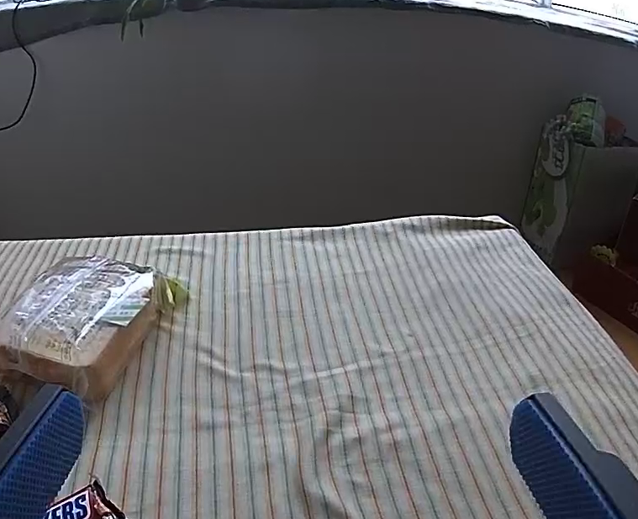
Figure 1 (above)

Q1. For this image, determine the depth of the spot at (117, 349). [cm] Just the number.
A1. 29.4

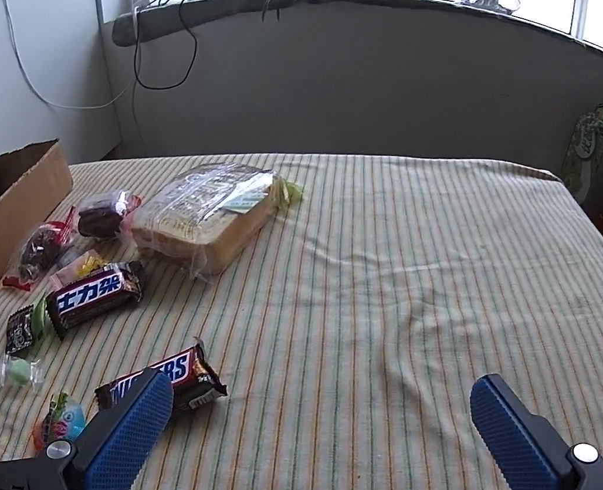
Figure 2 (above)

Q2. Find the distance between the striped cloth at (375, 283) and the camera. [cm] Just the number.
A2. 24.2

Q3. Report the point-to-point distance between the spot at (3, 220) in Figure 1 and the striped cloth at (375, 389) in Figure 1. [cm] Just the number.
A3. 76.2

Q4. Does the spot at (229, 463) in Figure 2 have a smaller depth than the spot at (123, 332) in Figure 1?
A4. Yes

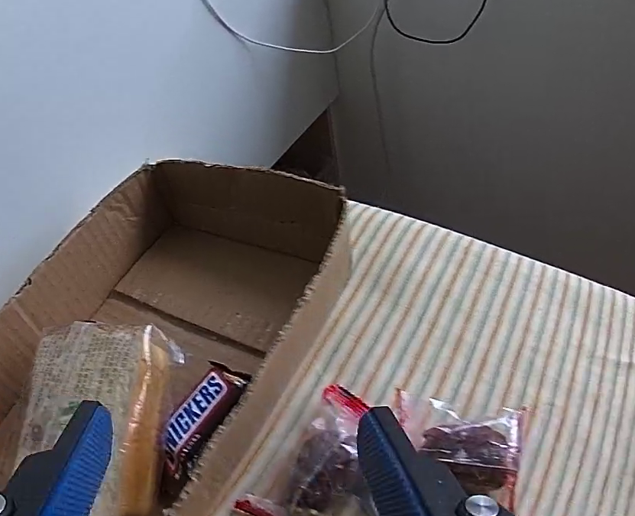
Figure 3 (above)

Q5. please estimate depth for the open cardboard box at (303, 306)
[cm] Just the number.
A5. 22.2

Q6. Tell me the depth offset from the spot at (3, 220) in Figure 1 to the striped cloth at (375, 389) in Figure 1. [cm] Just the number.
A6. -47.1

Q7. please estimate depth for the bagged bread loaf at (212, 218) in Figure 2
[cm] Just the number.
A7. 24.2

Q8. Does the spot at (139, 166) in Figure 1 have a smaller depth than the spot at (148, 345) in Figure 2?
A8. No

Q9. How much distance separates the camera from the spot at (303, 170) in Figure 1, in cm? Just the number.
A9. 83.9

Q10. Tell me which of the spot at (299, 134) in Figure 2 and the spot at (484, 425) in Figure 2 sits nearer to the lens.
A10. spot at (484, 425) in Figure 2

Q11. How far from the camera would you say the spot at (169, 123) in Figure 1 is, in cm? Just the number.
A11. 75.8

